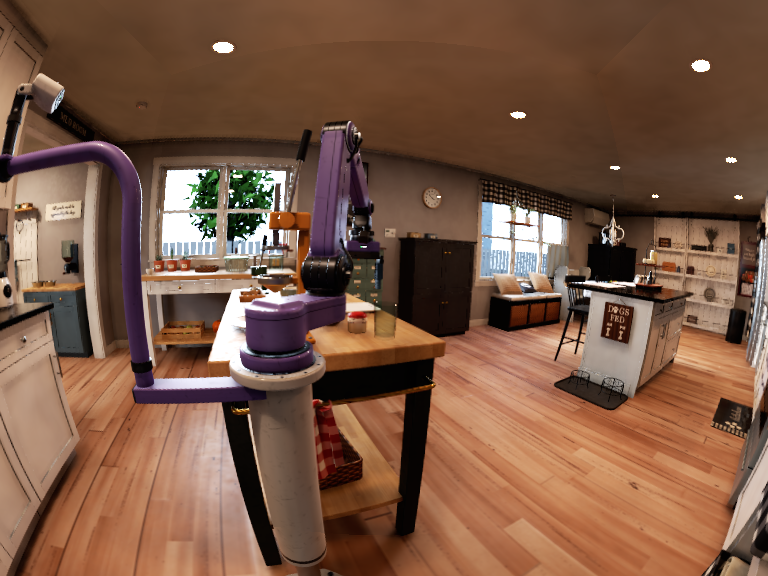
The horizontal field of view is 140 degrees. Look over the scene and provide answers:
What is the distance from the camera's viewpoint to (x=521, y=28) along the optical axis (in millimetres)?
1164

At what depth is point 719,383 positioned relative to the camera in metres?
1.93

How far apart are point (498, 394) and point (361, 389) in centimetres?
192.8

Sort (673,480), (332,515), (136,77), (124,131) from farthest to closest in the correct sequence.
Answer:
(124,131) > (136,77) > (673,480) > (332,515)

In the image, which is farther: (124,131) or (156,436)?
(124,131)

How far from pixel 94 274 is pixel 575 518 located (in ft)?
14.07

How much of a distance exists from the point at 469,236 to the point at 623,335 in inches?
108.03

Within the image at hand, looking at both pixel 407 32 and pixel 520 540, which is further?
pixel 407 32

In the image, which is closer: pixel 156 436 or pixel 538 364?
pixel 156 436

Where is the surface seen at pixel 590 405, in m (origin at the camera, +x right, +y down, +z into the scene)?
(1.700, 0.967, 2.082)

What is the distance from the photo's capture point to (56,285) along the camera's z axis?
218.7 centimetres

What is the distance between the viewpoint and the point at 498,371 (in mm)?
2936

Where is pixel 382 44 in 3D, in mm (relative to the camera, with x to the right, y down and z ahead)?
(-9, -1455, 1492)

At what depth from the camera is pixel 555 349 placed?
3570mm

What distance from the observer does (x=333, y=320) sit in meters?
0.58

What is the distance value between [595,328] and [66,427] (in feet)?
13.32

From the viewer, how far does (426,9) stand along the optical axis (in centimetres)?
113.7

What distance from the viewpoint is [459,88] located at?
1999 mm

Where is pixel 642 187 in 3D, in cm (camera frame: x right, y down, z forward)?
(411.9, -160.1, 365.0)

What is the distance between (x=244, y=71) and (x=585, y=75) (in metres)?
2.32

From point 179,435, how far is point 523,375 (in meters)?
2.95

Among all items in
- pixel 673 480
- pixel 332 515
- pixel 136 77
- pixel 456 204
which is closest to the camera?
pixel 332 515

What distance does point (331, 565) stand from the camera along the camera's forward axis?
0.87 meters
